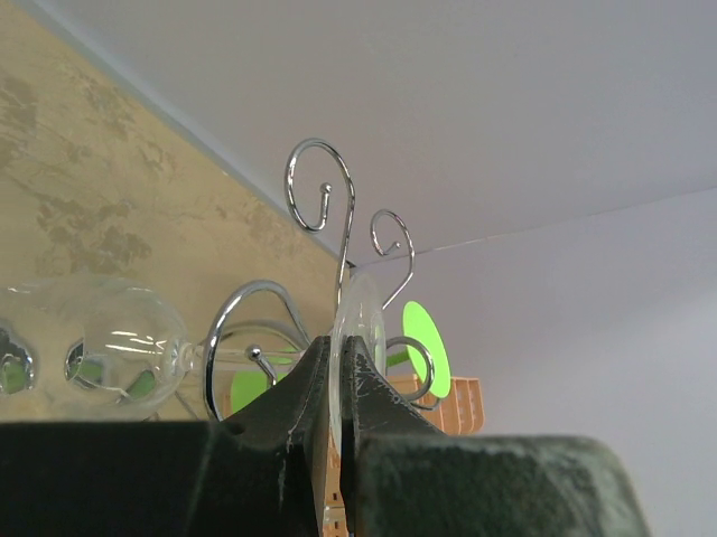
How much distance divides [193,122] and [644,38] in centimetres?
58.9

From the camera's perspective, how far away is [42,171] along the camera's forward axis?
0.424m

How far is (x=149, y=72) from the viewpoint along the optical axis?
1.790ft

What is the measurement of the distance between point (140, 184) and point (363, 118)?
0.310m

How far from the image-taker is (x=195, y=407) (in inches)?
20.99

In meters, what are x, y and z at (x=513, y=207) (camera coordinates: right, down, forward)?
(0.286, -0.124, 0.832)

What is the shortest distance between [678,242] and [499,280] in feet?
1.048

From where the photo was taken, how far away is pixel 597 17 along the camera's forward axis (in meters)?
0.482

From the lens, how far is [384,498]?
0.030 meters

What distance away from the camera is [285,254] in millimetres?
786

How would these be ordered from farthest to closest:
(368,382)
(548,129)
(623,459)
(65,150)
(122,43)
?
(623,459) > (548,129) > (122,43) > (65,150) > (368,382)

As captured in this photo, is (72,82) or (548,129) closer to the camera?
(72,82)

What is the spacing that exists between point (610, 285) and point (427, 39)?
56.3 centimetres

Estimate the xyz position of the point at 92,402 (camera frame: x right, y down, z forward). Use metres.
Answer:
(-0.244, 0.117, 0.386)

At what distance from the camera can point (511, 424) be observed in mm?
785

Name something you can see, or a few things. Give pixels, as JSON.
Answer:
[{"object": "bowl", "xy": [124, 341]}]

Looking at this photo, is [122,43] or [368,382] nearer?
[368,382]

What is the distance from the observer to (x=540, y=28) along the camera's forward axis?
495mm
